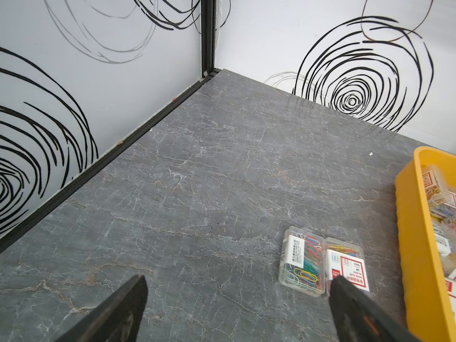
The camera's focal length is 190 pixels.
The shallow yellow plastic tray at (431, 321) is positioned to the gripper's right.
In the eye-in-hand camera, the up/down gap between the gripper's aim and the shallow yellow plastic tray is 12.1 cm down.
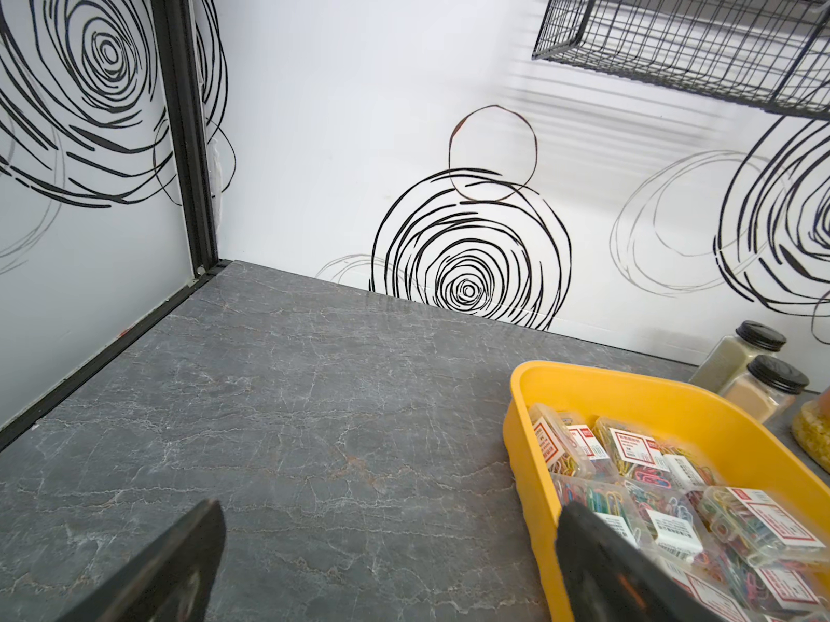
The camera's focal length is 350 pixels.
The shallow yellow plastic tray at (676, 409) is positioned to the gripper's right.
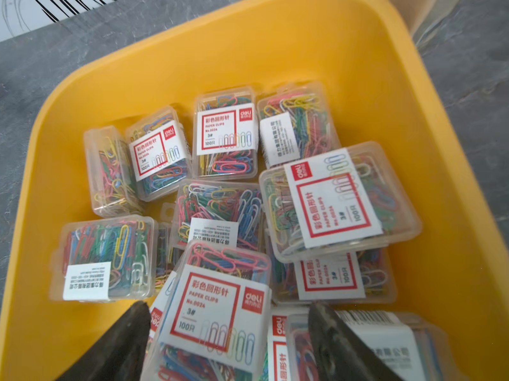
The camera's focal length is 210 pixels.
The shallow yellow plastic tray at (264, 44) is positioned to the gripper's right.
